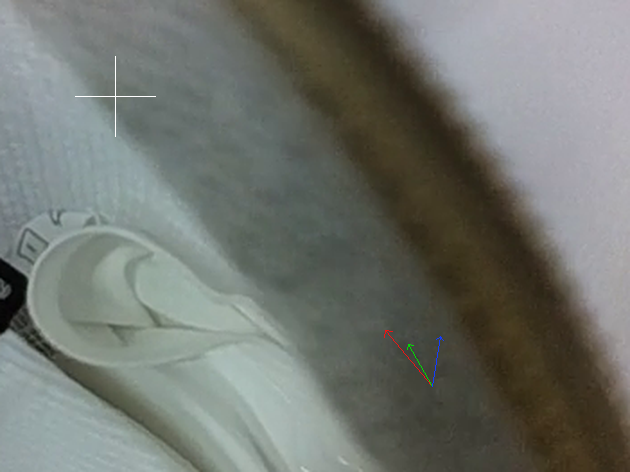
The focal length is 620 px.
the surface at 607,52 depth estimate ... 24 centimeters.
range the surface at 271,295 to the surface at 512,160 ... 10 centimeters.
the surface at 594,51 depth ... 24 centimeters.
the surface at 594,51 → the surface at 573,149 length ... 6 centimeters.
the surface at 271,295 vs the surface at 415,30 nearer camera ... The surface at 271,295.
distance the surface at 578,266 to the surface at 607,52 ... 11 centimeters.
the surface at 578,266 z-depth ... 19 centimeters.
